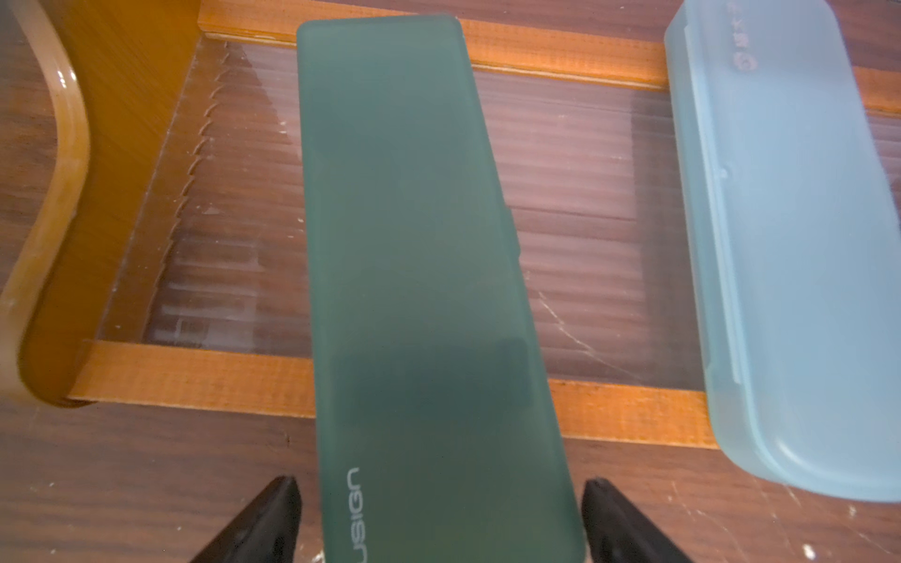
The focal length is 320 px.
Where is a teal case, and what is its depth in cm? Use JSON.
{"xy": [446, 482], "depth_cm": 8.5}
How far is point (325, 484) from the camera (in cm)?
8.4
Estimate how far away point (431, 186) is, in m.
0.114
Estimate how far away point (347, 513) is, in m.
0.082
